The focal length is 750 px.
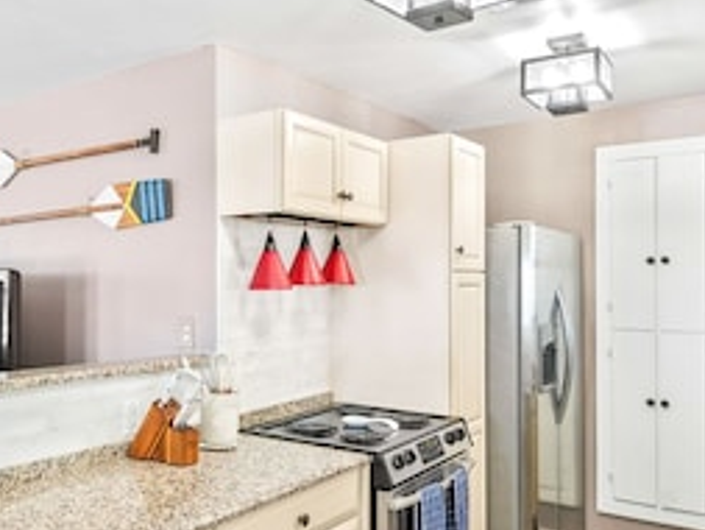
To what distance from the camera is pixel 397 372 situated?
3.44 metres

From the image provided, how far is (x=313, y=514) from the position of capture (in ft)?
7.58

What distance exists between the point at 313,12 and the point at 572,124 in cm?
215

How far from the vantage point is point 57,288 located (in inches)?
134

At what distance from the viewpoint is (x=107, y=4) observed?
252cm

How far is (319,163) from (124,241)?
0.94 m

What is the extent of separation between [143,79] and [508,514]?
8.40ft

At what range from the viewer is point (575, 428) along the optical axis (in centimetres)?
419

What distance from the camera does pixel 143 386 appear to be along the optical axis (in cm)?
256

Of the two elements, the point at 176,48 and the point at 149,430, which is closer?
the point at 149,430

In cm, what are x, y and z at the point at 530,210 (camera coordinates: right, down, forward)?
(96, -30, 448)

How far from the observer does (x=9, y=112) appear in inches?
144

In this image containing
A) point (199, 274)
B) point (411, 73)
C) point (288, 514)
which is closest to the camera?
point (288, 514)

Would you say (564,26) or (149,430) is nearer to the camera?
(149,430)

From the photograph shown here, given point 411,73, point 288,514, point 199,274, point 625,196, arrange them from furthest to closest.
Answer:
1. point 625,196
2. point 411,73
3. point 199,274
4. point 288,514

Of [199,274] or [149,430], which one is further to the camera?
[199,274]

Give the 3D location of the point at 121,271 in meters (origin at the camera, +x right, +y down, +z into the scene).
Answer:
(-1.03, 0.03, 3.20)

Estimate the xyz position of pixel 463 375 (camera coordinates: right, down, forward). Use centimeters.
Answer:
(46, 49, 341)

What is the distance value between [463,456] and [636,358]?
1.47 m

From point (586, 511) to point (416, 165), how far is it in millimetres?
2216

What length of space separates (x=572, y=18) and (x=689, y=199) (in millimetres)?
1602

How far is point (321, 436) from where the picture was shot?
9.43ft

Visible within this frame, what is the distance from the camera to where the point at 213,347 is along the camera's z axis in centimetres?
293
